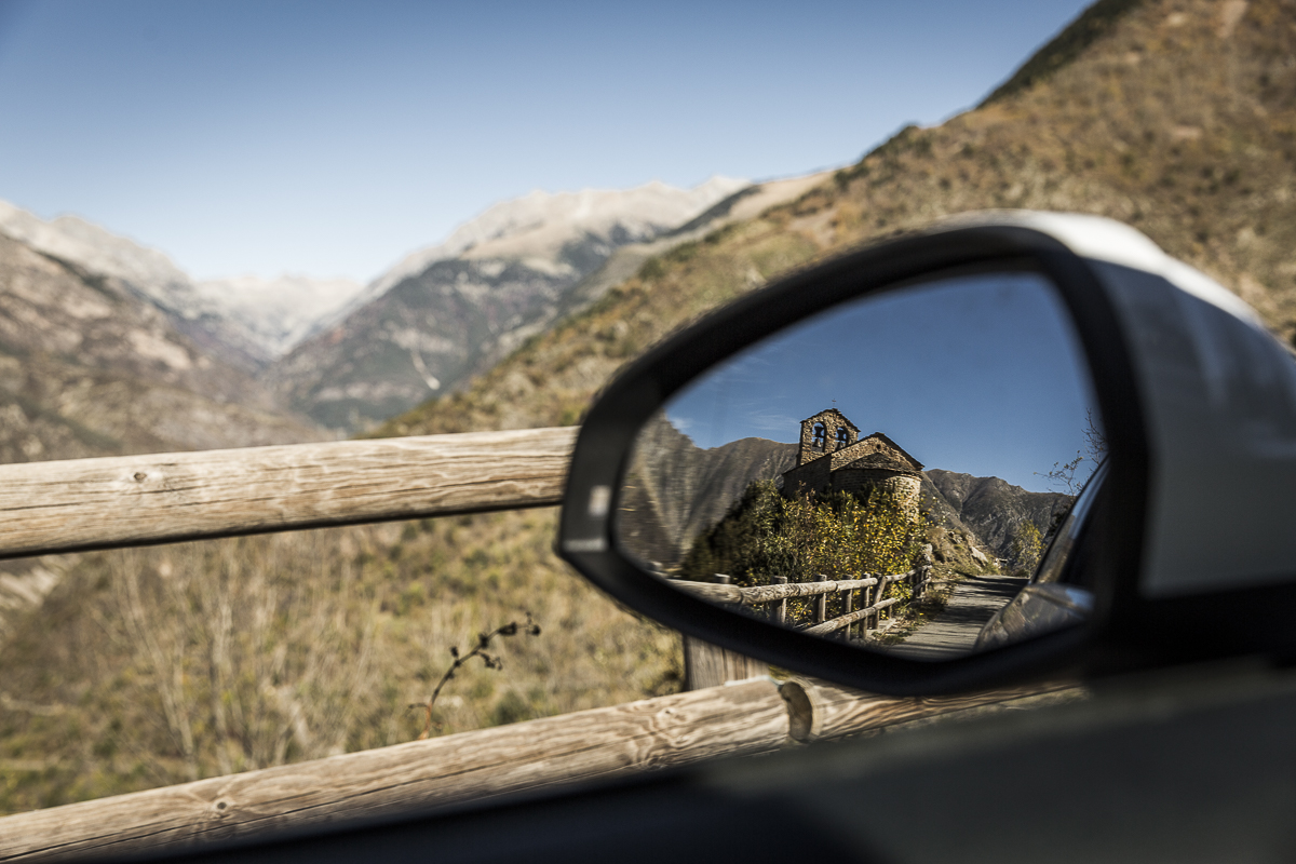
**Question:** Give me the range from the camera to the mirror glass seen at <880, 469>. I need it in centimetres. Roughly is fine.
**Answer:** 29

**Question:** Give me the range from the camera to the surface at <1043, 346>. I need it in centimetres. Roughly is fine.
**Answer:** 27

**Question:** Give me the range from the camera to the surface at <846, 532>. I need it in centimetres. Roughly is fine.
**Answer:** 30

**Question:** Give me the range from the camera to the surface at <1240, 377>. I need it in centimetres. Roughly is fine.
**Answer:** 24

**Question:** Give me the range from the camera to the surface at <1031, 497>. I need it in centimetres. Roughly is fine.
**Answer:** 27

